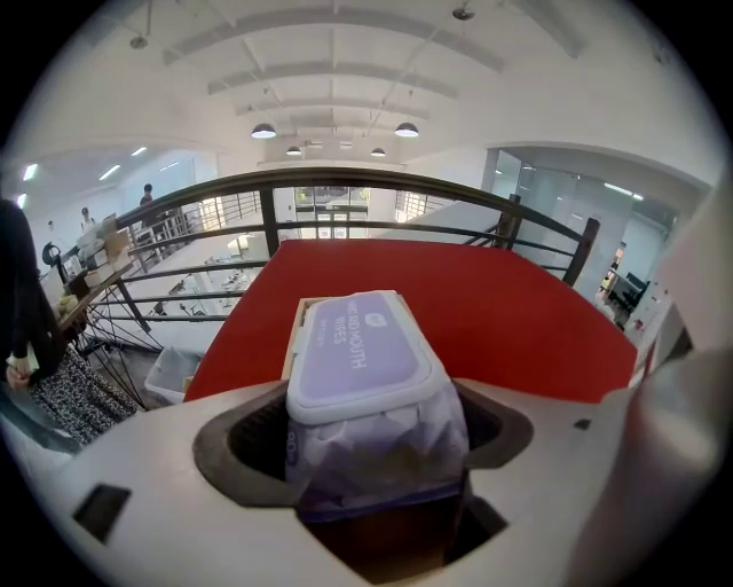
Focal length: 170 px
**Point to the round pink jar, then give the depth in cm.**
not in the image

**Give a pixel on the black railing, and its distance along the optical axis in cm.**
343,185, 65 centimeters

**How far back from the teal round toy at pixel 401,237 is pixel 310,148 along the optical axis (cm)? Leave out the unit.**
not in the image

**From where this photo was taken, how far away is pixel 399,148 (cm)? Leave out the unit.**
550

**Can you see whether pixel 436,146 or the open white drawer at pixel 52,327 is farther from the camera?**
not in frame

